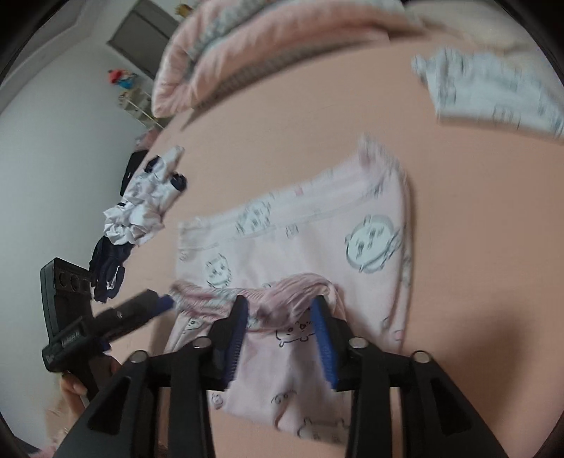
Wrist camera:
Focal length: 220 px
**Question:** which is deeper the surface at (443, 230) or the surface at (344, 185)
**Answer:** surface at (344, 185)

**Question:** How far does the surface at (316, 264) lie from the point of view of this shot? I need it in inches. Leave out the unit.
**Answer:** 6.7

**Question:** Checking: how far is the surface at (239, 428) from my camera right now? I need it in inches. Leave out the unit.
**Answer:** 5.2

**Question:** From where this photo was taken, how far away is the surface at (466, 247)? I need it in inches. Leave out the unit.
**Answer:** 4.4

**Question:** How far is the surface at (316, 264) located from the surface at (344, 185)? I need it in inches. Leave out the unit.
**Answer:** 2.9

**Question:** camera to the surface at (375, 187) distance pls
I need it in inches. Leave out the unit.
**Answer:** 6.4

